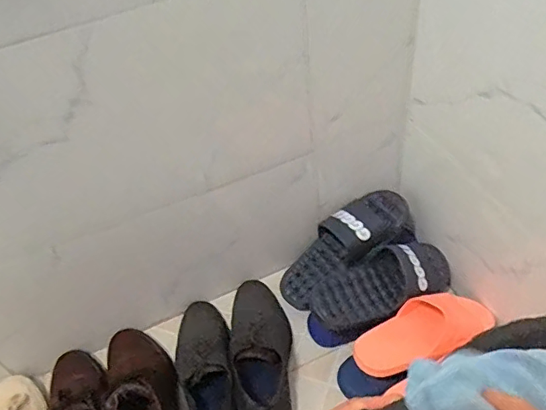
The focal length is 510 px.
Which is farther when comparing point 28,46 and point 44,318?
point 44,318

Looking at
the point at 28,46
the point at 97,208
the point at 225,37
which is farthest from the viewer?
the point at 97,208

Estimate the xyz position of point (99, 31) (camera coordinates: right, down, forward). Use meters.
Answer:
(-0.184, -0.184, 0.547)

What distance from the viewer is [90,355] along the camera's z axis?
0.912 metres

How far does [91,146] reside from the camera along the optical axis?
0.648m

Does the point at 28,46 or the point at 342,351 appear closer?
the point at 28,46

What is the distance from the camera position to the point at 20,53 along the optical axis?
1.808 ft

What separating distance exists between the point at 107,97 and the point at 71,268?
0.942ft

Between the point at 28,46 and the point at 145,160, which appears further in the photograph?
the point at 145,160

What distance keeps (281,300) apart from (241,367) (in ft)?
0.540

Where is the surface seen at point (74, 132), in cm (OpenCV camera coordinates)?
(-23.8, -8.8, 62.0)

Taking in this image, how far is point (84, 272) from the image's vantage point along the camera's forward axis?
0.782 meters

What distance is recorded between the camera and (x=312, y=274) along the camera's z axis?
0.904 m

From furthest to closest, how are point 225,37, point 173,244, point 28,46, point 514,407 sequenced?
1. point 173,244
2. point 225,37
3. point 28,46
4. point 514,407

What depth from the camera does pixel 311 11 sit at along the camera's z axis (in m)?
0.650

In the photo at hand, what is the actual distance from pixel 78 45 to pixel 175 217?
1.013 ft

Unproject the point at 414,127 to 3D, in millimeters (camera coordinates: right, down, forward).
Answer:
(233, -127, 832)

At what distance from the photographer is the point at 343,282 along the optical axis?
0.855 m

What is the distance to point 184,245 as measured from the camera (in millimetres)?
840

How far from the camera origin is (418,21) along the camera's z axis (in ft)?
2.336

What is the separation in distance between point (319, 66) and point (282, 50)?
0.204 feet

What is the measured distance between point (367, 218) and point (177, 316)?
0.389 metres

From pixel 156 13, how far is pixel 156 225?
322mm
